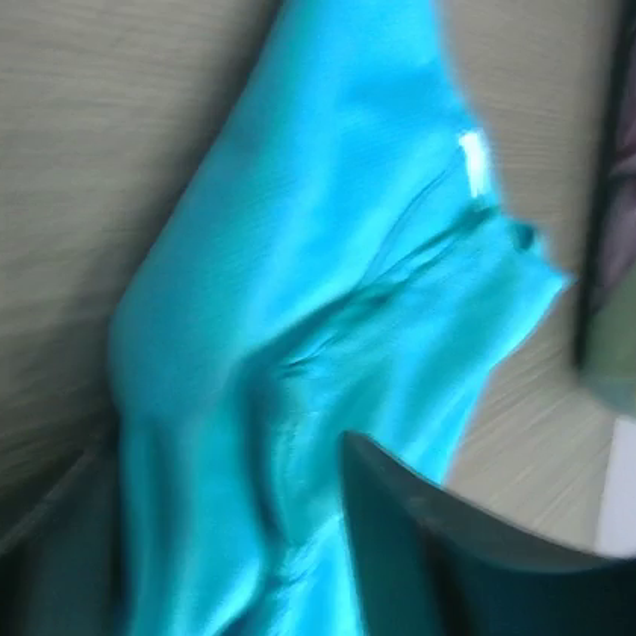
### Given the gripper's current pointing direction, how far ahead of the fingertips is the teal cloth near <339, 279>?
4.4 centimeters.

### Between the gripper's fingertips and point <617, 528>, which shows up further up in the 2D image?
The gripper's fingertips.

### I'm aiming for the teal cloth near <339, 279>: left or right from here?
Right.

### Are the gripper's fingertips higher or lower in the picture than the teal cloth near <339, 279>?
Lower.

